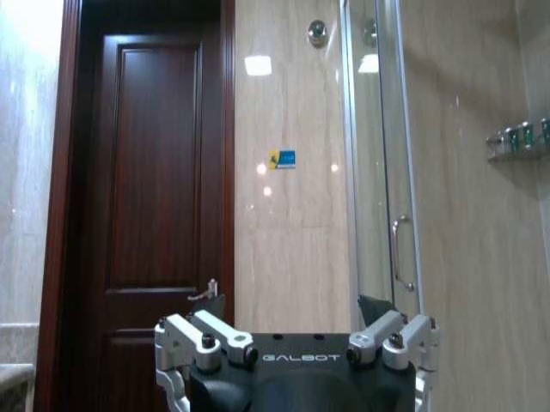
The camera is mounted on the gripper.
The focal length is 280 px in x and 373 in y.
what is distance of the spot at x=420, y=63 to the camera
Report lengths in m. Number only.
1.30
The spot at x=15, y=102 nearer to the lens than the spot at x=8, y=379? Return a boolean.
False
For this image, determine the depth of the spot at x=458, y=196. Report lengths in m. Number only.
1.22
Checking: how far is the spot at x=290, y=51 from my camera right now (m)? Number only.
1.31
